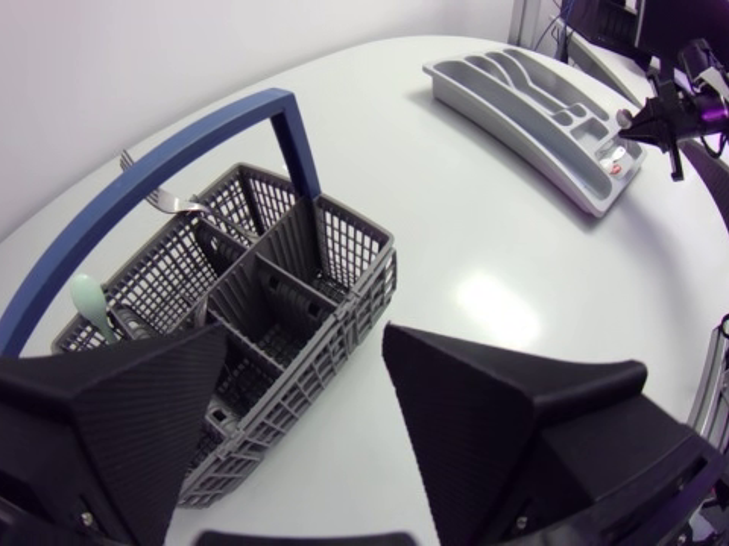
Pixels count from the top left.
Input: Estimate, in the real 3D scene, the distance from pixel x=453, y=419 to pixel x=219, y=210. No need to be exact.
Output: My estimate is 25 cm.
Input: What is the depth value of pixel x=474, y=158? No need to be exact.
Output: Somewhere near 45 cm.
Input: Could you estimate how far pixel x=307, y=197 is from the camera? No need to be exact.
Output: Estimated at 24 cm.
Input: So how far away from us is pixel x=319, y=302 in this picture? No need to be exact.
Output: The depth is 22 cm.
